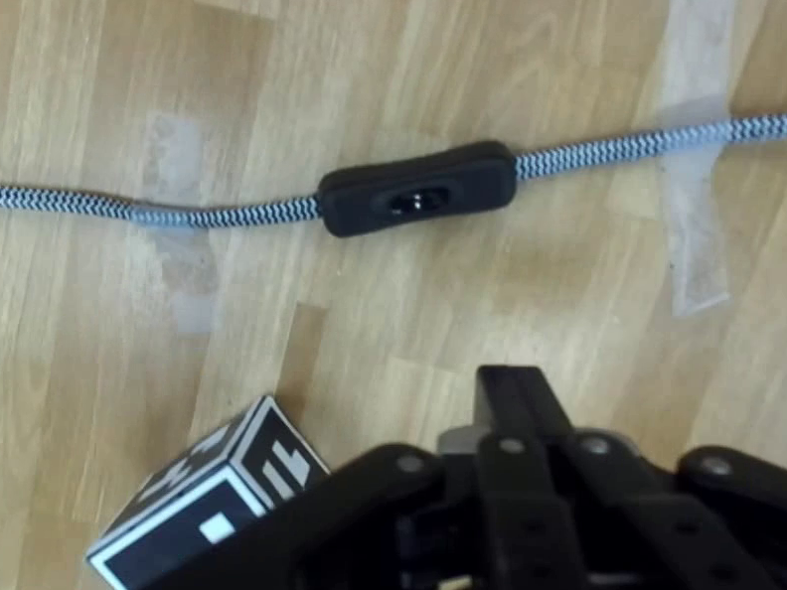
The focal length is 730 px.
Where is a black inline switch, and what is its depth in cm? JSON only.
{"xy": [457, 181], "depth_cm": 20.3}
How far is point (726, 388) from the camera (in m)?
0.236
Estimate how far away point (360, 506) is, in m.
0.108
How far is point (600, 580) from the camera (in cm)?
9.7
